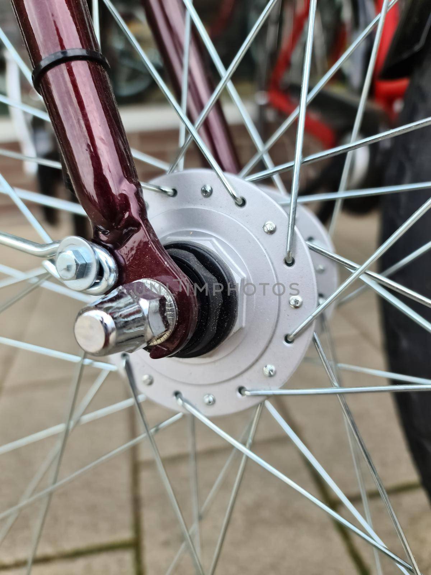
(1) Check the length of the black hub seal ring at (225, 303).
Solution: Around 33mm.
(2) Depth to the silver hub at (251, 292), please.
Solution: Around 225mm.
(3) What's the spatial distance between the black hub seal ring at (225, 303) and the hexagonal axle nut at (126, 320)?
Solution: Around 43mm.
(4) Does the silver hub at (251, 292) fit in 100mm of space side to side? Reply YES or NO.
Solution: YES.
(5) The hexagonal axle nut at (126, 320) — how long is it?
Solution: Around 29mm.
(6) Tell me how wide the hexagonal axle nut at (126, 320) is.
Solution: Around 18mm.
